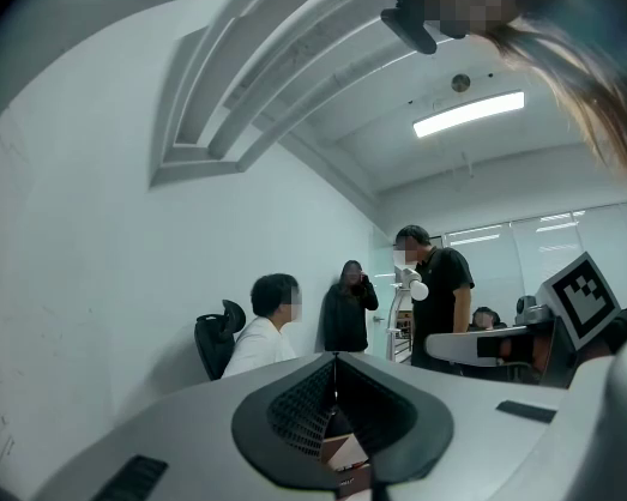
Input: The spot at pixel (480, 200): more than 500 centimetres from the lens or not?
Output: no
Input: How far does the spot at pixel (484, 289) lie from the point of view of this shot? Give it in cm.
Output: 204.2
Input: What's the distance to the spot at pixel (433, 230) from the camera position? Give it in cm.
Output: 275.7
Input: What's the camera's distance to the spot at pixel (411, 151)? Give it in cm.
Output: 253.4
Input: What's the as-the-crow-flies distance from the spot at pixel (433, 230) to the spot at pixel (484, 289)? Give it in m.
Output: 1.307
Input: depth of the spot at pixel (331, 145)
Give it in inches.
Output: 101.5
